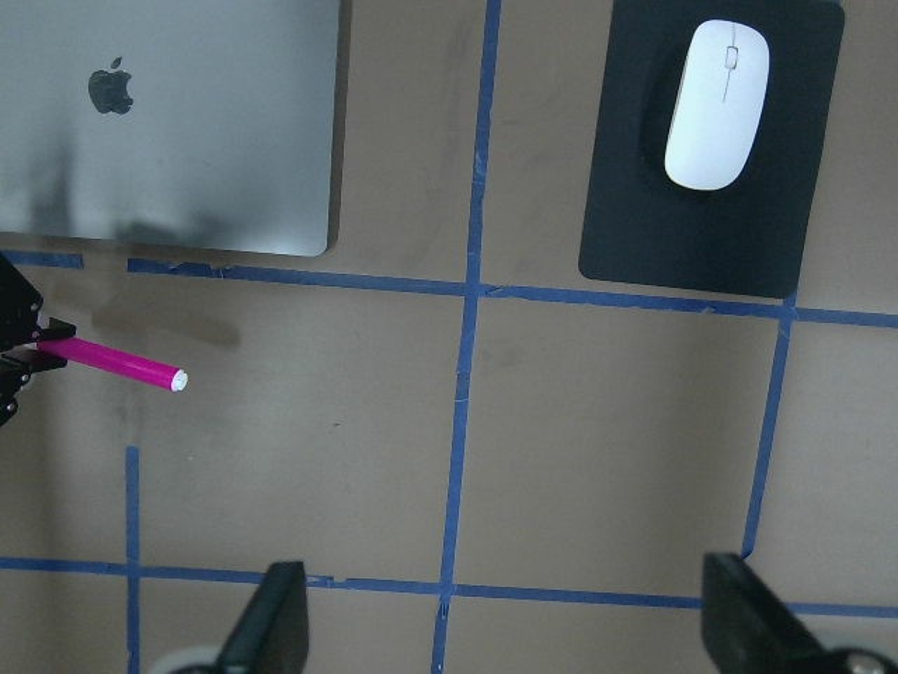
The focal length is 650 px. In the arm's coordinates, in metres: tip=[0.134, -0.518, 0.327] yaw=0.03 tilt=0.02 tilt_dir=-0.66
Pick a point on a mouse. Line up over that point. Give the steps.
Mouse: pixel (721, 94)
Going straight down, the gripper lands at: (463, 368)
Offset right in the picture ≈ 0.176 m
Offset up in the picture ≈ 0.189 m
Picture right, in the arm's axes = (cos(yaw), sin(yaw)) = (cos(0.03), sin(0.03)) = (1.000, 0.030)
Picture up, in the arm's axes = (-sin(yaw), cos(yaw)) = (-0.030, 1.000)
Move = offset right × picture right + offset up × picture up = 0.176 × (1.000, 0.030) + 0.189 × (-0.030, 1.000) = (0.170, 0.194) m
Goal = tip + move = (0.134, -0.518) + (0.170, 0.194) = (0.304, -0.324) m
Length of the move = √(0.170² + 0.194²) = 0.258 m
Lined up already (within 0.02 m)? 0.258 ≥ 0.02, so no
